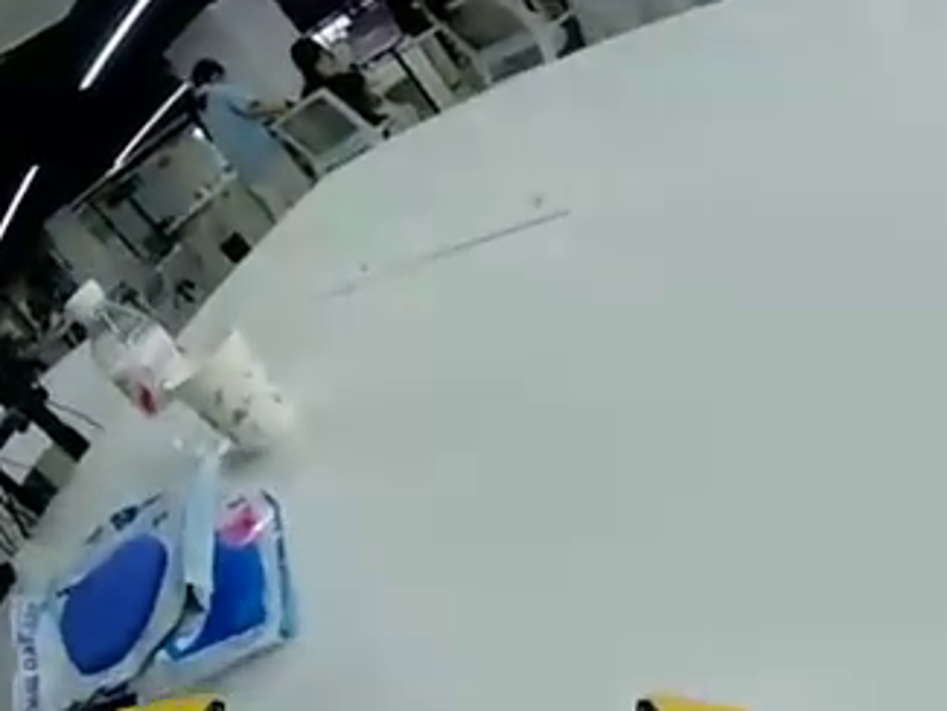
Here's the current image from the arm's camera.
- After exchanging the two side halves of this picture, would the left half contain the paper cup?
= no
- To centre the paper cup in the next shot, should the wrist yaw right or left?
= left
